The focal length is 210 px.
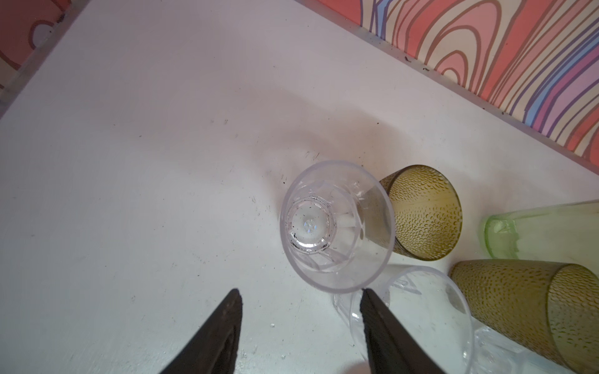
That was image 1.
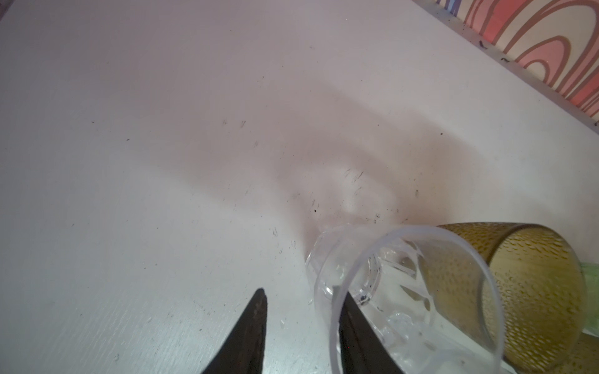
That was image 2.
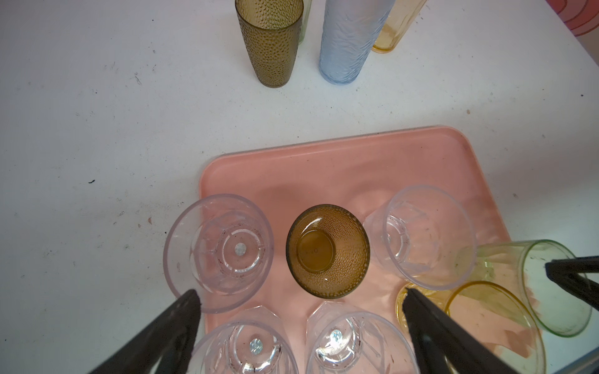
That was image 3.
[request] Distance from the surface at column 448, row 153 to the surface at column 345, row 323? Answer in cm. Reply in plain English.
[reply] A straight line from the surface at column 345, row 323 to the surface at column 448, row 153 would be 26.5 centimetres long.
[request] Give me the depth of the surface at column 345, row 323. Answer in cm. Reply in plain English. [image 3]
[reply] The distance between the lens and the surface at column 345, row 323 is 23.6 centimetres.
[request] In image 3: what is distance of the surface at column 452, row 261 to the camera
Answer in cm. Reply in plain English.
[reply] From where the picture was taken, the surface at column 452, row 261 is about 19.5 centimetres away.
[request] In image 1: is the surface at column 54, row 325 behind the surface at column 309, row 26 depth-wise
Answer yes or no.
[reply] No.
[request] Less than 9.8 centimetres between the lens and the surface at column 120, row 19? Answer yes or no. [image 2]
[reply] No.
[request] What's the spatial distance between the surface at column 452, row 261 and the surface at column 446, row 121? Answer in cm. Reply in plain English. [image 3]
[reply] distance from the surface at column 452, row 261 to the surface at column 446, row 121 is roughly 22.9 centimetres
